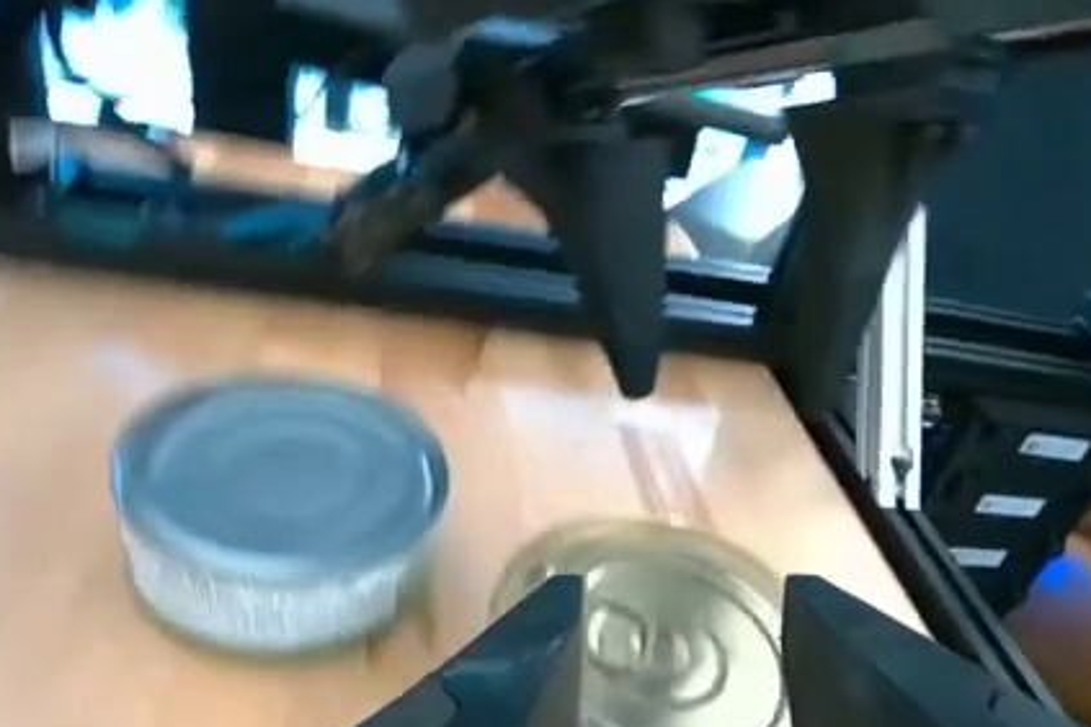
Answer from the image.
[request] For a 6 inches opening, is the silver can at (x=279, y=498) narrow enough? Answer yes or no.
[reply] Yes.
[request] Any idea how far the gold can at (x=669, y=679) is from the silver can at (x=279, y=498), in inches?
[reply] Around 4.3 inches.
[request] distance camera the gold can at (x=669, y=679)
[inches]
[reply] Around 7.3 inches.
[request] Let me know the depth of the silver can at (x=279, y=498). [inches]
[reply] Around 8.4 inches.
